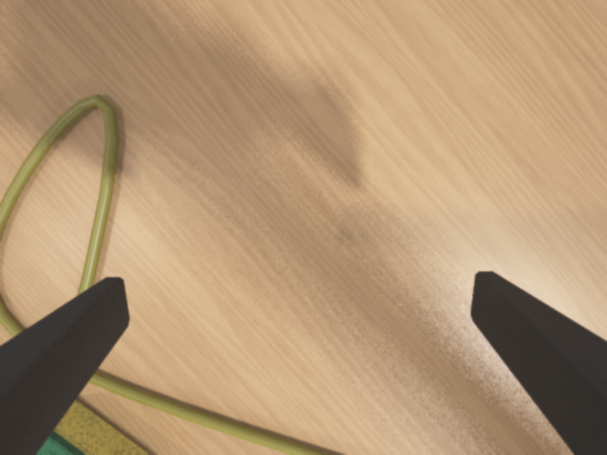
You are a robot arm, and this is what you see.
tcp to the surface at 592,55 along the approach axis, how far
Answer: That'd be 91 millimetres.
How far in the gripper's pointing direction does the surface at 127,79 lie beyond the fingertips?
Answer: About 113 millimetres, forward only.
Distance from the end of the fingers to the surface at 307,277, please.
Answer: Roughly 89 millimetres.
